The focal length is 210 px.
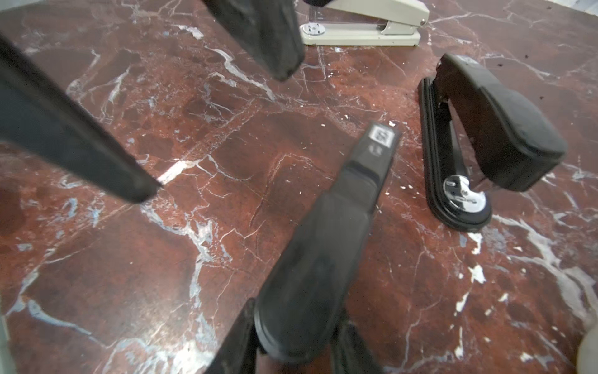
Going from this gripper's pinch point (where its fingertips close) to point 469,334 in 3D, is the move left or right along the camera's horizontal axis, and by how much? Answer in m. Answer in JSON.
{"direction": "right", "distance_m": 0.102}

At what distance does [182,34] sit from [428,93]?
298 mm

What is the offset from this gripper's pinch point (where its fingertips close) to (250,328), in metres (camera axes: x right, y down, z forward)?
(-0.014, -0.004, -0.019)

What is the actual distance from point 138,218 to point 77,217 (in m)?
0.04

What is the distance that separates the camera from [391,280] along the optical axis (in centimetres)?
13.2

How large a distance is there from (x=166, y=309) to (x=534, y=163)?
0.21 m

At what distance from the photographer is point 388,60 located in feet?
0.82

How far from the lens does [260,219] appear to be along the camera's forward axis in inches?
5.92

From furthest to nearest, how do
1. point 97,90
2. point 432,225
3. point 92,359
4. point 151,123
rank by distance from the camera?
point 97,90, point 151,123, point 432,225, point 92,359

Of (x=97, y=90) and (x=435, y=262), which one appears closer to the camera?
(x=435, y=262)

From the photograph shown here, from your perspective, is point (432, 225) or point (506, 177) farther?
point (432, 225)

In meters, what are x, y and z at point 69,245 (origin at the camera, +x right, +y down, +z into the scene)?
(-0.147, 0.035, 0.139)

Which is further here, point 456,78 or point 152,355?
point 456,78

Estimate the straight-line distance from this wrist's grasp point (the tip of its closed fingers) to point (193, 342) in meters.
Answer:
0.06

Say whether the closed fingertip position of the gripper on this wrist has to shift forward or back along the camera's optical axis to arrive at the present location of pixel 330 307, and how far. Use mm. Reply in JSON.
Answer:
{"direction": "back", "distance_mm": 21}

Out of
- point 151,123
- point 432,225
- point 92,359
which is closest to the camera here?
point 92,359

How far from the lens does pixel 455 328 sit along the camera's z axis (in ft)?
0.40

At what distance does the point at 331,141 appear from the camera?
188 millimetres

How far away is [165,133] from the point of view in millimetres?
189

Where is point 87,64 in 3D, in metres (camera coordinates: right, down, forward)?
(-0.228, -0.130, 0.236)

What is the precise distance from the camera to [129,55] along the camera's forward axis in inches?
9.68

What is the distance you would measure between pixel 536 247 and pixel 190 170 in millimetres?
256

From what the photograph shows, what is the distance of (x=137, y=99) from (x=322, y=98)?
18.4cm

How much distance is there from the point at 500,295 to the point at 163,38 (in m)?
0.40

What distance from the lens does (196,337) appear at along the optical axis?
0.381 ft

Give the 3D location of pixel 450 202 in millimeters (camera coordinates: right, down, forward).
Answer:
(112, 9, 149)

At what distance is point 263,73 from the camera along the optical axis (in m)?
0.23
